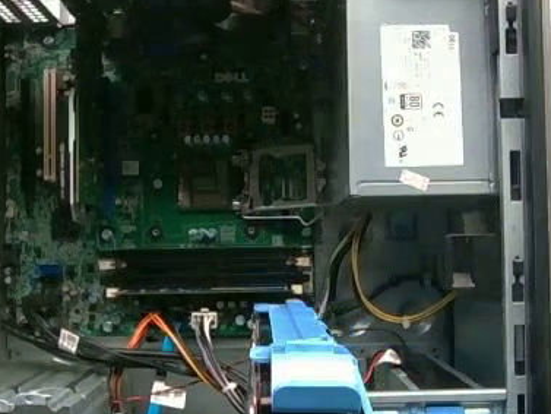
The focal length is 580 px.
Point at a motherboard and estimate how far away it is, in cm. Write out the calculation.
Location: (165, 183)
Edge pixels: (8, 180), (319, 176)
Apparent size = √((319 - 8)² + (180 - 176)²) = 311 px
Real size ≈ 24.7 cm
Depth = focal length × real size / apparent size = 580 × 24.7 / 311 = 46.1 cm
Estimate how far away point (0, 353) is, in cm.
45.3
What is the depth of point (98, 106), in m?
0.434
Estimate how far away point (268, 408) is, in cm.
11.5
